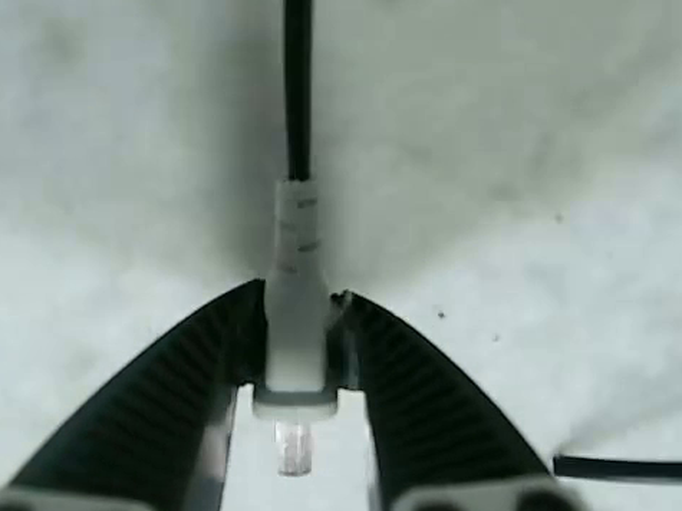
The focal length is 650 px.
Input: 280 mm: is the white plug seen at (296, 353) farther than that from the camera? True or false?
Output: False.
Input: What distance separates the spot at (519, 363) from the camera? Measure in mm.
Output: Approximately 153 mm.
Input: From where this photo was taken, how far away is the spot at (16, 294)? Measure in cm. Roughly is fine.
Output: Approximately 12 cm.
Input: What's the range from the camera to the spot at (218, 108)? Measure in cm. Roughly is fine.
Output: Approximately 11 cm.
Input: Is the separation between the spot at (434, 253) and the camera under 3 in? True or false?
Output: False.
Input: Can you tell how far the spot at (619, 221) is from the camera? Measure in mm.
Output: Approximately 137 mm.
